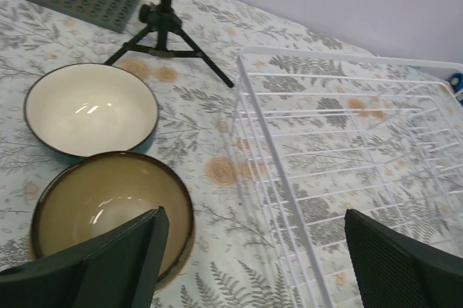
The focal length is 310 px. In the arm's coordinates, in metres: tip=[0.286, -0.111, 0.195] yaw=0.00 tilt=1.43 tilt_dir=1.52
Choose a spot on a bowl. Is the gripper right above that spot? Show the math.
Bowl: at (90, 103)
Going straight down, the gripper lands at: (190, 286)
Gap right in the image ≈ -0.131 m
Gap up in the image ≈ 0.169 m
Image right, in the arm's axes = (cos(yaw), sin(yaw)) = (cos(0.00), sin(0.00)) = (1.000, 0.000)
Image up, in the arm's axes = (-sin(yaw), cos(yaw)) = (0.000, 1.000)
Move = gap right * image right + gap up * image up = -0.131 * (1.000, 0.000) + 0.169 * (0.000, 1.000) = (-0.131, 0.169) m
Target = tip + move = (0.286, -0.111) + (-0.131, 0.169) = (0.155, 0.058) m
Length of the move = sqrt((-0.131)^2 + 0.169^2) = 0.214 m
Lined up (within 0.02 m)? 0.214 >= 0.02, so no
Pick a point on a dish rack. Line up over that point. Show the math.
Dish rack: at (358, 136)
Going straight down, the gripper lands at: (190, 286)
Gap right in the image ≈ 0.240 m
Gap up in the image ≈ 0.245 m
Image right, in the arm's axes = (cos(yaw), sin(yaw)) = (cos(0.00), sin(0.00)) = (1.000, 0.000)
Image up, in the arm's axes = (-sin(yaw), cos(yaw)) = (0.000, 1.000)
Move = gap right * image right + gap up * image up = 0.240 * (1.000, 0.000) + 0.245 * (0.000, 1.000) = (0.240, 0.245) m
Target = tip + move = (0.286, -0.111) + (0.240, 0.245) = (0.526, 0.134) m
Length of the move = sqrt(0.240^2 + 0.245^2) = 0.343 m
Lined up to begin with (within 0.02 m)? 0.343 >= 0.02, so no
